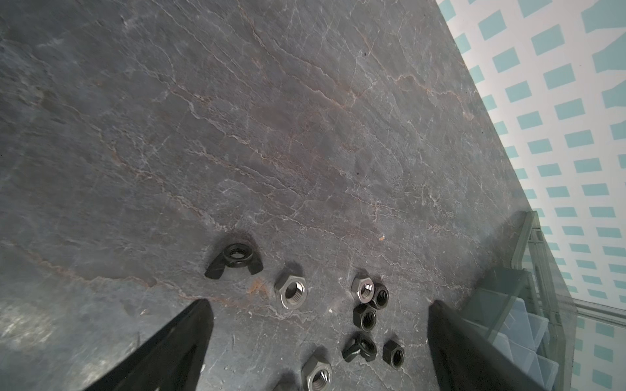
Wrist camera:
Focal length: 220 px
### In the photo, does the silver nut near (292, 289) appear to the left of the hand?
yep

### How much reach is still needed along the approach axis to get level with the silver nut near (292, 289)?
around 66 mm

### Are my fingertips within 50 mm of the larger nut near (316, 369)?
nope

